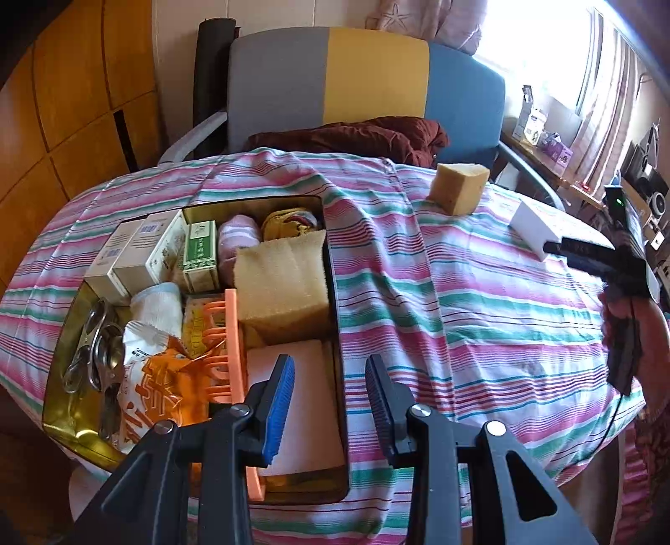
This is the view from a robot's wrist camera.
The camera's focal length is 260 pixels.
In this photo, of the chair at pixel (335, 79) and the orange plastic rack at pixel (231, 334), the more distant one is the chair.
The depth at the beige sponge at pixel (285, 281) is 18.6 centimetres.
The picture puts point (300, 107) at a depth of 76.5 centimetres.
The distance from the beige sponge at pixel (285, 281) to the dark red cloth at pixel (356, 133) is 57.8 centimetres.
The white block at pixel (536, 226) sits 31.8 centimetres from the camera.
